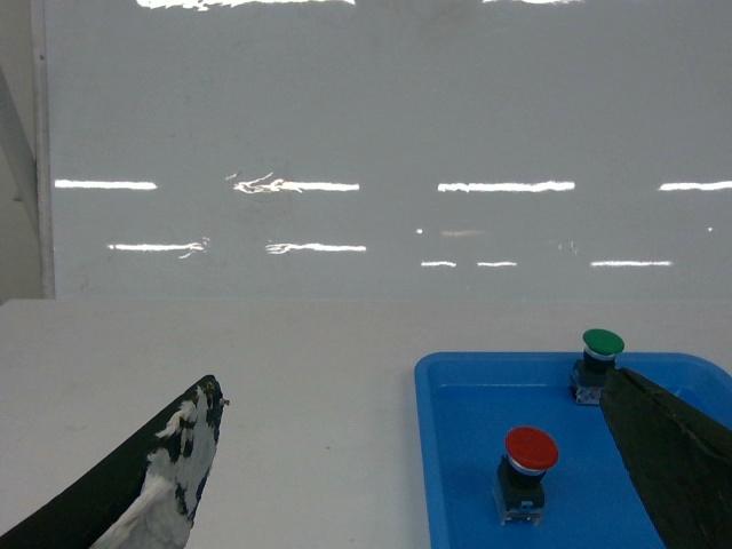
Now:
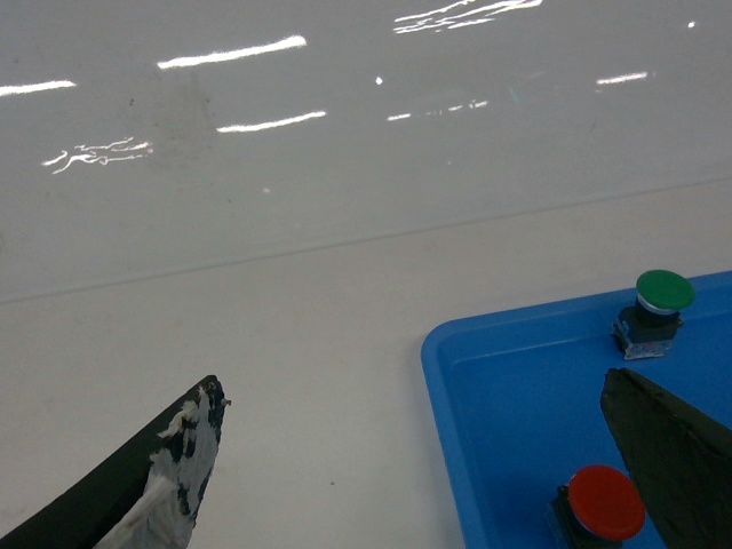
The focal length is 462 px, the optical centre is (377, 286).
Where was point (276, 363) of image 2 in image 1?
[299, 368]
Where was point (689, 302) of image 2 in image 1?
[620, 350]
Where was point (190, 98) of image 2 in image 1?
[280, 177]
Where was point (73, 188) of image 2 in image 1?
[179, 224]
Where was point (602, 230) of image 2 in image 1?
[576, 323]
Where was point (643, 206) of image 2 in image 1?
[612, 312]
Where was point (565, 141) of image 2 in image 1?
[552, 253]
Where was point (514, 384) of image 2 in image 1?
[485, 407]
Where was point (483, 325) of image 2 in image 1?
[466, 358]
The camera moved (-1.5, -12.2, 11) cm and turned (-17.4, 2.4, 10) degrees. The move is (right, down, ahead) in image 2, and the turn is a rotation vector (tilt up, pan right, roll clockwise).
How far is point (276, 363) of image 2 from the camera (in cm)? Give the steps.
Same point in image 1: (299, 368)
Lens distortion: small
With the camera's turn undone = (299, 368) rotated by (17.4, -2.4, -10) degrees = (283, 241)
Parallax in y = 241 − 363 = -122 px
Pixels from centre = 241 − 286 = -45 px
Depth = (focal length × move down − pixels from centre × move ahead) ÷ parallax = (462 × (-12.2) − (-45) × 11) ÷ (-122) = (-5636.4 − (-495)) ÷ (-122) = -5141.4 ÷ (-122) = 42.1 cm
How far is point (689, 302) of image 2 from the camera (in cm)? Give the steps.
Same point in image 1: (620, 350)
Lens distortion: small
With the camera's turn undone = (620, 350) rotated by (17.4, -2.4, -10) degrees = (595, 168)
Parallax in y = 168 − 302 = -134 px
Pixels from centre = 168 − 286 = -118 px
Depth = (focal length × move down − pixels from centre × move ahead) ÷ parallax = (462 × (-12.2) − (-118) × 11) ÷ (-134) = (-5636.4 − (-1298)) ÷ (-134) = -4338.4 ÷ (-134) = 32.4 cm
